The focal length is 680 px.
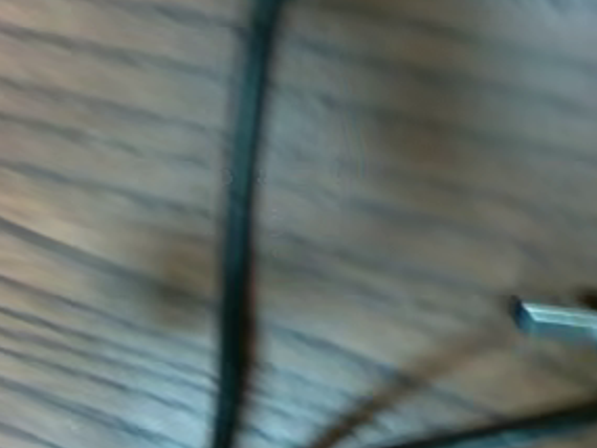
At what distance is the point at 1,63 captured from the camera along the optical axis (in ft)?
0.384

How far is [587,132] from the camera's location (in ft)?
0.349

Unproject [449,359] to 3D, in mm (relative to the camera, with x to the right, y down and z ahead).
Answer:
(27, 24, 119)

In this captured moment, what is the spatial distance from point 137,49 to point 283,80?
2.4cm

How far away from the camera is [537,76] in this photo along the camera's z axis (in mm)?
106

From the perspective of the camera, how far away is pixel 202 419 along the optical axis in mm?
129

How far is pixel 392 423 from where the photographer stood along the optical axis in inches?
4.85

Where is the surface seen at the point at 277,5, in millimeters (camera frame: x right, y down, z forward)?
(-3, -34, 109)

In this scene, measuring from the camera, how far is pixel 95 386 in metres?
0.130

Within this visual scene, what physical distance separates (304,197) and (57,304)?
5.1 cm

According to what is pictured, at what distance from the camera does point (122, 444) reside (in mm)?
132

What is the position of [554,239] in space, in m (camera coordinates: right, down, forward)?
(0.043, 0.003, 0.111)

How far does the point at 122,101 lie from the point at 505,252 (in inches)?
2.71

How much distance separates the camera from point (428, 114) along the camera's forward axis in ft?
0.359

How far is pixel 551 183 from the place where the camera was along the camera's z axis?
0.109m

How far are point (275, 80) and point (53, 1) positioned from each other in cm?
3.8
